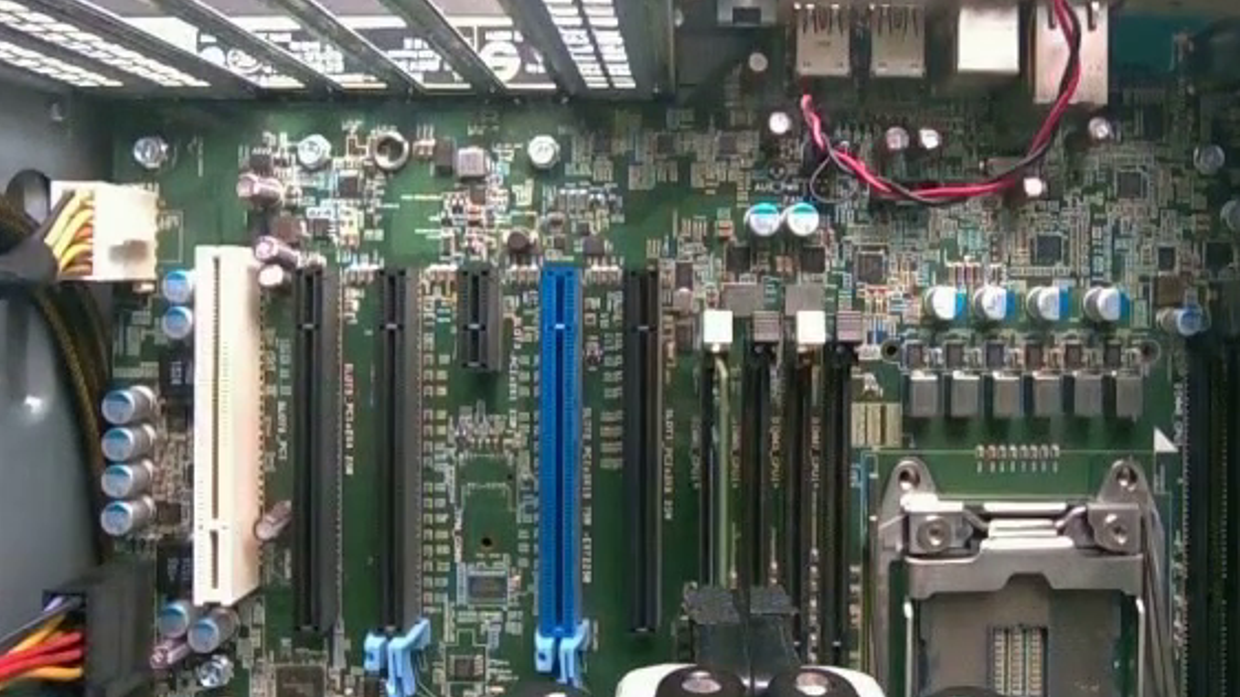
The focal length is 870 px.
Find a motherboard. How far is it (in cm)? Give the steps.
Position in the image: (568, 365)
Opposite edges: (157, 430), (1189, 388)
Span in pixels = sqrt((1189 - 157)^2 + (430 - 388)^2) = 1033 px
Physical span: about 26.5 cm
Depth = focal length * physical span / span in pixels = 870 * 26.5 / 1033 = 22.3 cm
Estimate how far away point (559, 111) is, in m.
0.22
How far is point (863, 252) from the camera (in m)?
0.22
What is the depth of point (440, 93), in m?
0.22
